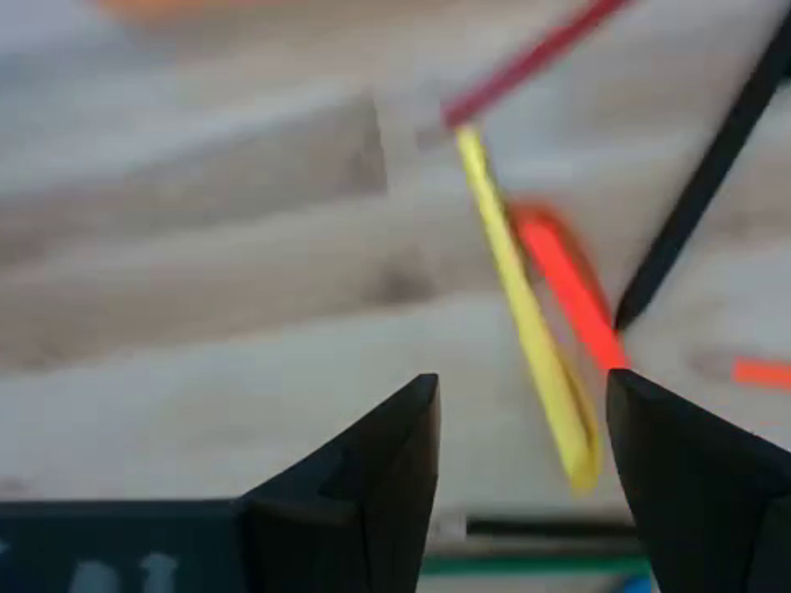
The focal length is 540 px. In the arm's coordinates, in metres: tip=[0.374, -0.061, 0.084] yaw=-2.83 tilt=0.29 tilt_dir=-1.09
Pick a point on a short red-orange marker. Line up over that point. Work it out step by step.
Short red-orange marker: pixel (569, 292)
Going straight down, the gripper lands at: (512, 338)
Error right in the image ≈ 0.020 m
Error up in the image ≈ 0.018 m
Image right, in the arm's axes = (cos(yaw), sin(yaw)) = (cos(-2.83), sin(-2.83)) = (-0.952, -0.307)
Image up, in the arm's axes = (-sin(yaw), cos(yaw)) = (0.307, -0.952)
Move = error right × image right + error up × image up = 0.020 × (-0.952, -0.307) + 0.018 × (0.307, -0.952) = (-0.014, -0.023) m
Target = tip + move = (0.374, -0.061) + (-0.014, -0.023) = (0.360, -0.084) m
Distance to move = √((-0.014)² + (-0.023)²) = 0.027 m
Already lined up (within 0.02 m)? 0.027 ≥ 0.02, so no
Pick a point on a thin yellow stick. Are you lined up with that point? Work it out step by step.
Thin yellow stick: pixel (524, 322)
Going straight down, the gripper lands at: (512, 338)
Error right in the image ≈ 0.004 m
Error up in the image ≈ 0.007 m
Image right, in the arm's axes = (cos(yaw), sin(yaw)) = (cos(-2.83), sin(-2.83)) = (-0.952, -0.307)
Image up, in the arm's axes = (-sin(yaw), cos(yaw)) = (0.307, -0.952)
Move = error right × image right + error up × image up = 0.004 × (-0.952, -0.307) + 0.007 × (0.307, -0.952) = (-0.002, -0.008) m
Target = tip + move = (0.374, -0.061) + (-0.002, -0.008) = (0.372, -0.069) m
Distance to move = √((-0.002)² + (-0.008)²) = 0.008 m
Lined up (within 0.02 m)? 0.008 < 0.02, so yes
